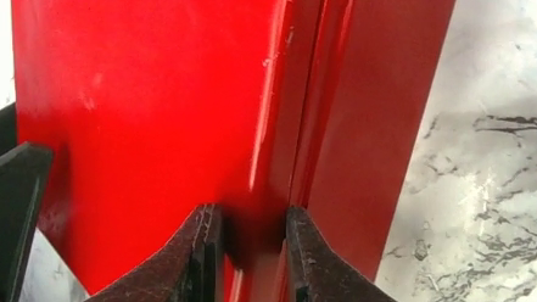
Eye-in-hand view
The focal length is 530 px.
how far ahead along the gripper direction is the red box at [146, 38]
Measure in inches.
The approach-axis offset between the TCP and the red box at [146, 38] is 2 inches.
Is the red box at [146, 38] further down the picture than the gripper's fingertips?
No.
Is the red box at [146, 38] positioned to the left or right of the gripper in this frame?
To bring the tool in line with the red box at [146, 38], nudge it left.
